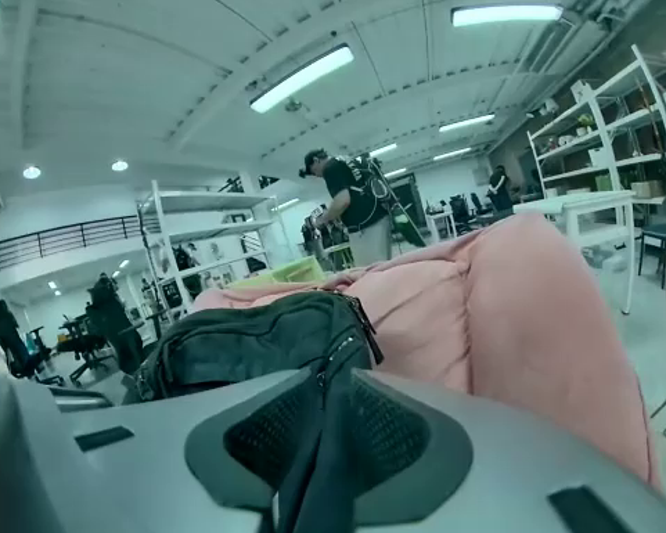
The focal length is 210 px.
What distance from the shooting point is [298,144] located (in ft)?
13.04

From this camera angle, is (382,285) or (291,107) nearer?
(382,285)

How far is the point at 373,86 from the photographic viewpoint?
8.531ft

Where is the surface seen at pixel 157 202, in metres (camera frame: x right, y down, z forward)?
(-1.767, -0.650, 1.693)

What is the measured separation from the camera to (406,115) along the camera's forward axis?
3.69 metres

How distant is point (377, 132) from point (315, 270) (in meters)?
3.84

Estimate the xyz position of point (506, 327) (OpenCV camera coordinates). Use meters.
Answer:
(0.193, 0.067, 0.189)

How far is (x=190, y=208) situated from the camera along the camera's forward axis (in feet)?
8.11

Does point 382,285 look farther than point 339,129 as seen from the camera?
No

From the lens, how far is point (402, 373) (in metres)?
0.24

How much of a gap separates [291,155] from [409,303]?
196.84 inches

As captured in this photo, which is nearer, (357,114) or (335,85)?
(335,85)

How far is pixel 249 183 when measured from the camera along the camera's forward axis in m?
3.78

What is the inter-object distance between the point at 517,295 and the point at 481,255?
0.07 m

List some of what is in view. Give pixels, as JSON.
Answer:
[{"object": "narrow black strap", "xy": [313, 472]}]

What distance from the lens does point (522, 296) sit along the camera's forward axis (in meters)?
0.18

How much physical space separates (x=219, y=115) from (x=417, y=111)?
368.7cm

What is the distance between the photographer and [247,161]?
12.367ft
